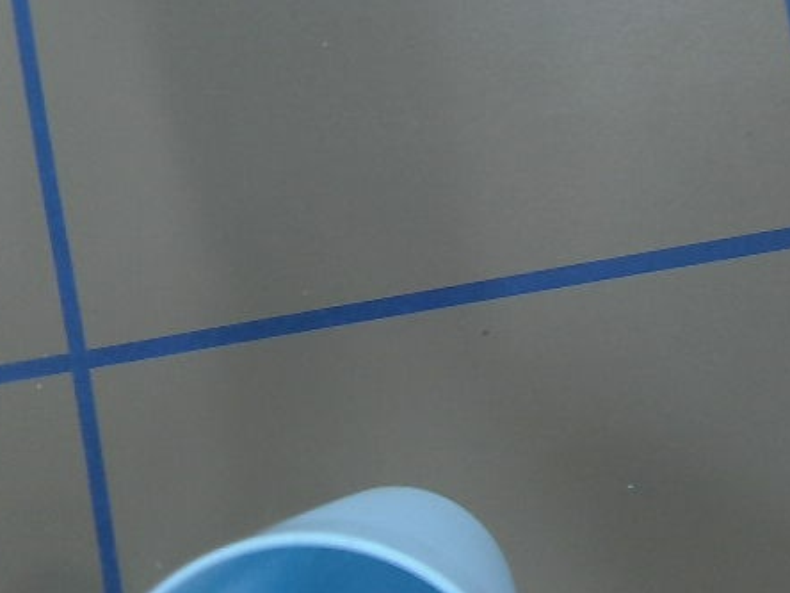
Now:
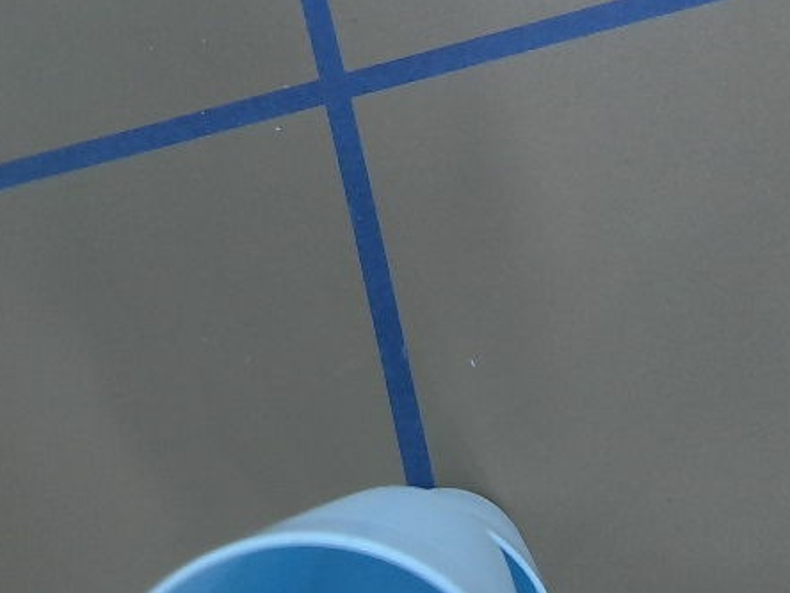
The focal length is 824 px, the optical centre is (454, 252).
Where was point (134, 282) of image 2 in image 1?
out of view
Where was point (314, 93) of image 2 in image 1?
[64, 362]
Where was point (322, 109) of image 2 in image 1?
[70, 375]
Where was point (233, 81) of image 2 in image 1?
[11, 347]
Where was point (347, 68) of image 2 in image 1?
[89, 346]
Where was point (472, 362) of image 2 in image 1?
[159, 566]
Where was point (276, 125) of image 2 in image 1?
[39, 383]
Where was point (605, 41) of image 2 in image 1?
[265, 346]
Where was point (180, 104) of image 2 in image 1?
out of view
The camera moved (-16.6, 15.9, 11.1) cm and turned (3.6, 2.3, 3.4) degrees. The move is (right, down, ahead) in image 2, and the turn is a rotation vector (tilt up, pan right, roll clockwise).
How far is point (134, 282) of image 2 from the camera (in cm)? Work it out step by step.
Same point in image 1: out of view, so can't triangulate
Estimated depth ~ 31.3 cm
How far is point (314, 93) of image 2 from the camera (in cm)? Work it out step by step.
Same point in image 1: (64, 362)
Lens distortion: small
Corrected for the turn = (64, 362) rotated by (-3.6, -2.3, -3.4) degrees = (27, 443)
Disparity in y = 443 - 93 = 350 px
Pixels from centre = 443 - 252 = 191 px
Depth = (focal length * move down - pixels from centre * move ahead) / disparity = (824 * 15.9 - 191 * 11.1) / 350 = (13101.6 - 2120.1) / 350 = 10981.5 / 350 = 31.4 cm
